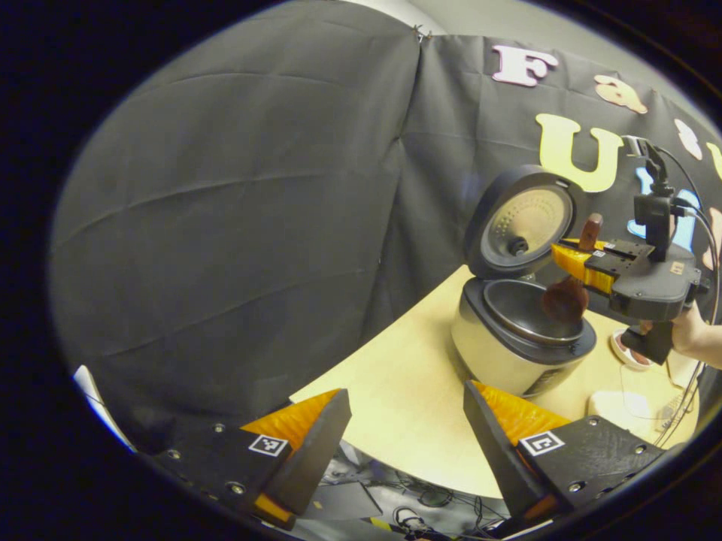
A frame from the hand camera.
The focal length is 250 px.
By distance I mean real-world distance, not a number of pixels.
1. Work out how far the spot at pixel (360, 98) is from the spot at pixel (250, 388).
approx. 142.6 centimeters
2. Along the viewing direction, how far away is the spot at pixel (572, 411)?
approx. 27.2 centimeters
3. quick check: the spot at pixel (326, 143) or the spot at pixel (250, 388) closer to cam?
the spot at pixel (326, 143)
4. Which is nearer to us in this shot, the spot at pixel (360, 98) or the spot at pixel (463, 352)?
the spot at pixel (463, 352)
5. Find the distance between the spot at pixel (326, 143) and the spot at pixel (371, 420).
approx. 90.7 centimeters
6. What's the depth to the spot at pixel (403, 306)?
approx. 132.7 centimeters
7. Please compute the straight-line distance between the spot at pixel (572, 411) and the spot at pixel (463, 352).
approx. 32.6 centimeters
